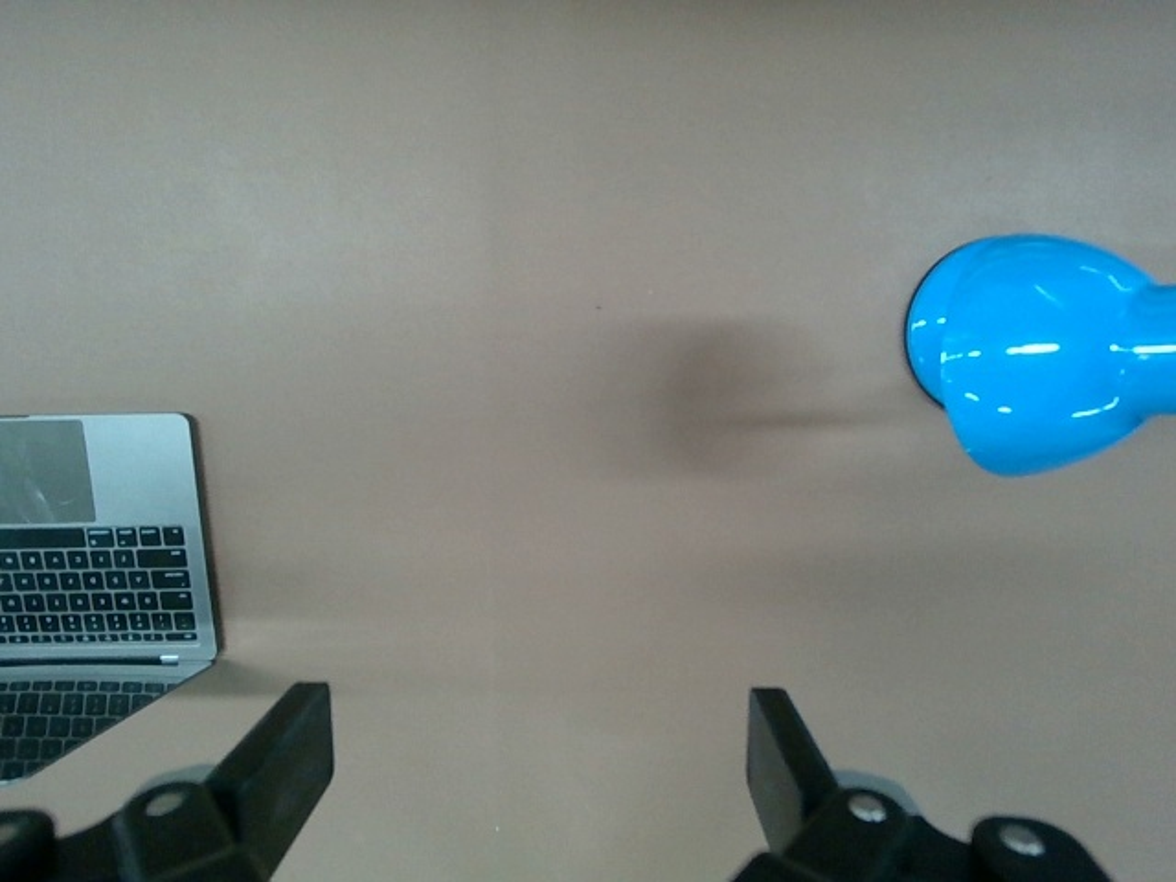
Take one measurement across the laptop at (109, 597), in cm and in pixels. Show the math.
Physical size: about 23.6 cm
Edge pixels: (109, 416), (109, 728)
Size in the image = 728 - 416 = 312 px
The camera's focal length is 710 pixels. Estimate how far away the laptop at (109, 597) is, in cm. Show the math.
Depth = focal length * physical size / size in the image = 710 * 23.6 / 312 = 53.7 cm
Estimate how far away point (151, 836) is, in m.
0.097
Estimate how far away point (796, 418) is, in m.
0.570
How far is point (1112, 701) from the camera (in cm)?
61.3
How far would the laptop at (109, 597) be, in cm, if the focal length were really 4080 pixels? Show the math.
Depth = focal length * physical size / size in the image = 4080 * 23.6 / 312 = 308.6 cm
